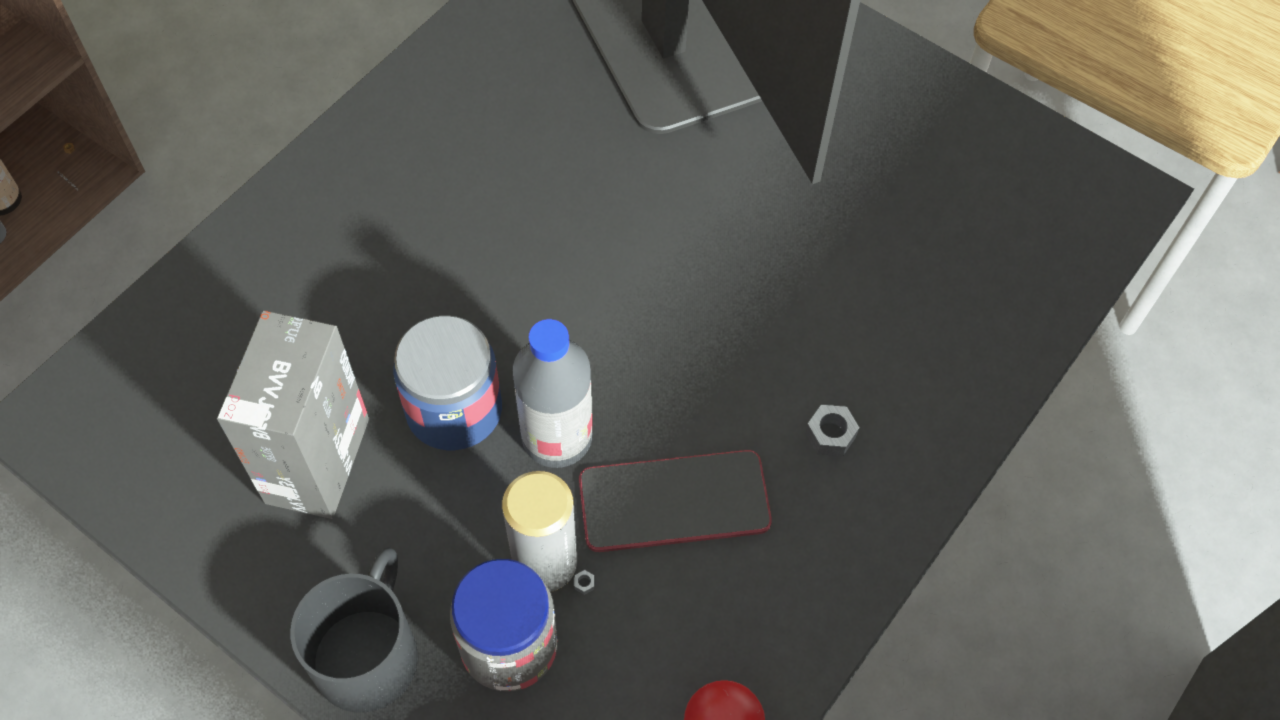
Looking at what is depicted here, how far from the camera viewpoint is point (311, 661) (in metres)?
1.096

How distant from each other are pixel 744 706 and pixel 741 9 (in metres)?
0.601

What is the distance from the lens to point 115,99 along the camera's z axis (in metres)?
2.474

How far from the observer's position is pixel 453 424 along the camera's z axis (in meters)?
1.158

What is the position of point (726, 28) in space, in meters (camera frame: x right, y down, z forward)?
(0.080, -0.306, 1.284)

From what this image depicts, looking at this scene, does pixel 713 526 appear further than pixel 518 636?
Yes

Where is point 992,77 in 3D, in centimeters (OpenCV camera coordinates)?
(36.0, -28.8, 141.8)

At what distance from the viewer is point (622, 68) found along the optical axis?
4.603ft

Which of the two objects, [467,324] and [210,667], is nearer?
[467,324]

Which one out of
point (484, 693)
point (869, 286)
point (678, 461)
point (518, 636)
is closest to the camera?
point (518, 636)

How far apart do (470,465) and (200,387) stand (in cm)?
25.4

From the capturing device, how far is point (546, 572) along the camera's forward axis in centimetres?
110.2

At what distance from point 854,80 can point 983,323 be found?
0.988 ft

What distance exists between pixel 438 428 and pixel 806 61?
16.92 inches

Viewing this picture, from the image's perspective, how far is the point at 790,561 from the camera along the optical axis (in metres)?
1.164

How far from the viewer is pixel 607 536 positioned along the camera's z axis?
3.817 ft

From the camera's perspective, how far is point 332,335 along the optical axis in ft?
3.518
